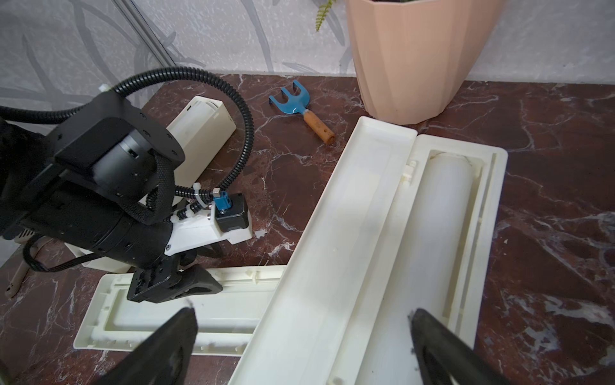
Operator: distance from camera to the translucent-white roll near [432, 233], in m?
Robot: About 0.228 m
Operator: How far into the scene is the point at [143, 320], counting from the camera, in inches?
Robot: About 12.8 in
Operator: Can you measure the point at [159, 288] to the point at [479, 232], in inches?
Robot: About 12.9 in
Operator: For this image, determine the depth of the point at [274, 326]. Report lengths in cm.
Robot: About 20.7 cm
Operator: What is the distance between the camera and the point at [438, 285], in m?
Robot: About 0.207 m
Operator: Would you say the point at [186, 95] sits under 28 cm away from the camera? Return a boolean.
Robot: False
